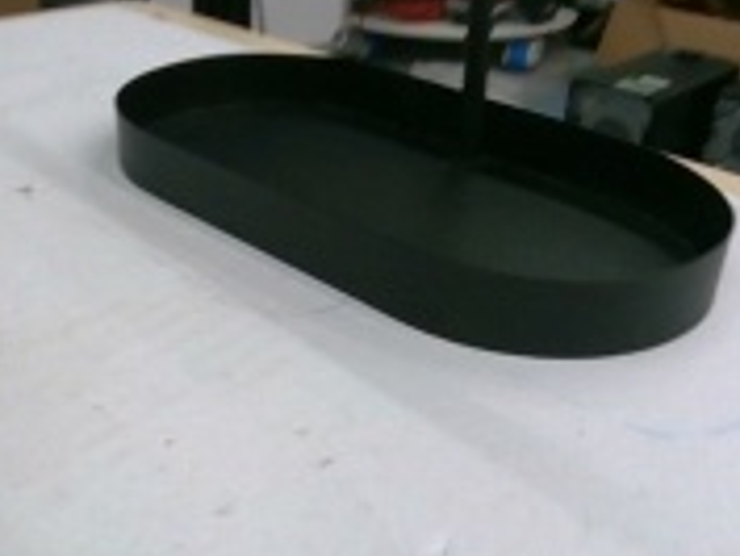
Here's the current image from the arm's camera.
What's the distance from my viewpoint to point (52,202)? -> That's 15.3 in.
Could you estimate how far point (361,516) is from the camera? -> Maybe 9.3 in.
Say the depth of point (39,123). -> Roughly 18.8 in from the viewpoint.
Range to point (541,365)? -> It's about 11.9 in away.
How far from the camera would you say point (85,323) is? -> Close to 12.0 in.
